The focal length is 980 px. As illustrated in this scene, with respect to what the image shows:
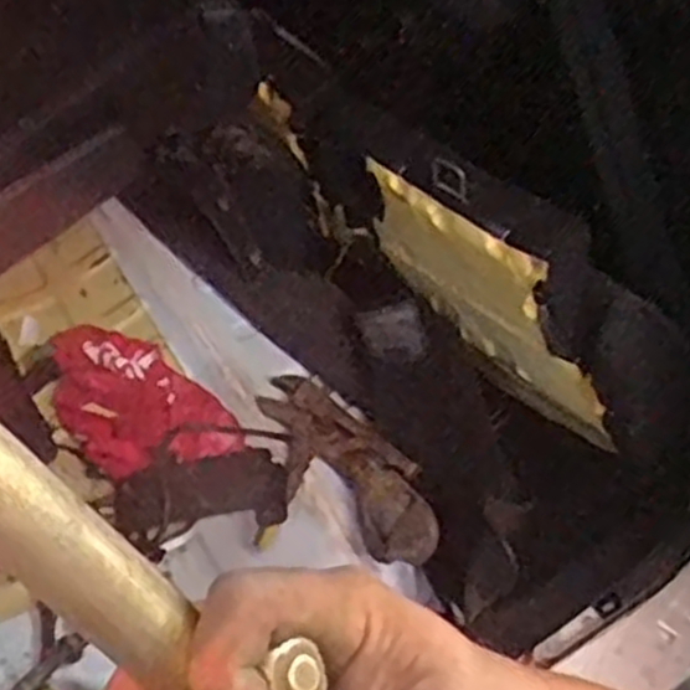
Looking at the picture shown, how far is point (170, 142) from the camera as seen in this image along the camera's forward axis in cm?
125.9

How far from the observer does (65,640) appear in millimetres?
986

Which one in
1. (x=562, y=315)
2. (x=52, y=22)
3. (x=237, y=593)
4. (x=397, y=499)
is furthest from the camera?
(x=52, y=22)

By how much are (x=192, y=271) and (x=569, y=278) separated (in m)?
0.465

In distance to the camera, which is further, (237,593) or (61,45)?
(61,45)

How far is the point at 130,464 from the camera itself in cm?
106.0

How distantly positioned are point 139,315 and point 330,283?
239 mm

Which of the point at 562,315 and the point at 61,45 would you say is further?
the point at 61,45

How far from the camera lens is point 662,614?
1.128 metres

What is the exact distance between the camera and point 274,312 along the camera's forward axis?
46.64 inches

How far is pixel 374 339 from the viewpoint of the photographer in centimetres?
113.4

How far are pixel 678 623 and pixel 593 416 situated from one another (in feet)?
0.852

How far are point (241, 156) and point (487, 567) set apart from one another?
57.3 cm

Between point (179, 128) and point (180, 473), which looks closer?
point (180, 473)

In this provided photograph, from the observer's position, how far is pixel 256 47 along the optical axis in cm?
113.3

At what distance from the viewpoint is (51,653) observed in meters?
0.982

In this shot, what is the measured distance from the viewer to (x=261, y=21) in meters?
1.100

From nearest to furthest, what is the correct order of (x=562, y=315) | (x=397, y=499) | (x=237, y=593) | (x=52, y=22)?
1. (x=237, y=593)
2. (x=397, y=499)
3. (x=562, y=315)
4. (x=52, y=22)

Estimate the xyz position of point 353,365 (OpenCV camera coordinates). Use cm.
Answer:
(1.0, 2.4, 113.8)

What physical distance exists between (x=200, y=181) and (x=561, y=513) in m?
0.611

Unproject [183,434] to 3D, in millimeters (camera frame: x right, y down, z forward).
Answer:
(-177, 98, 1086)

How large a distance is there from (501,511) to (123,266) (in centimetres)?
58.0

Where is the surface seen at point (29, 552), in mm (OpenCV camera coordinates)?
(-92, 61, 293)
